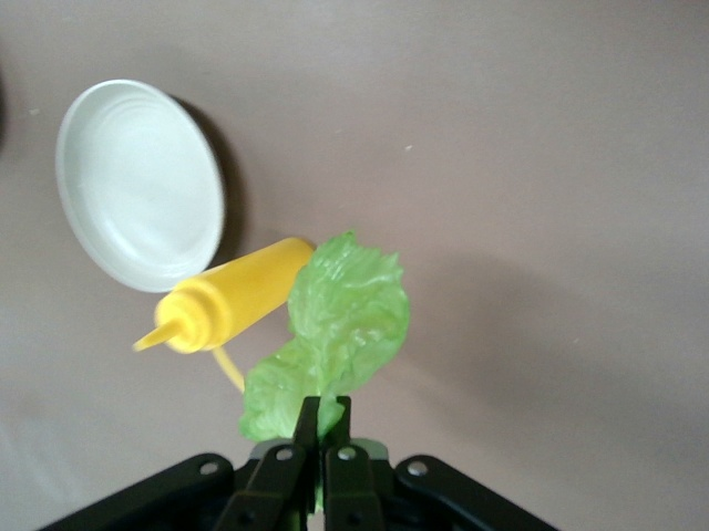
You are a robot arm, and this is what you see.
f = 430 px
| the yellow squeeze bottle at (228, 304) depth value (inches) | 10.4 |
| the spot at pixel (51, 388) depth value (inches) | 23.1 |
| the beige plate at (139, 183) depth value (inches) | 16.6 |
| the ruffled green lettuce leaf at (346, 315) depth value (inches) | 6.8 |
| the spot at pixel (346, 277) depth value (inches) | 7.2 |
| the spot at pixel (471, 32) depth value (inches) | 11.4 |
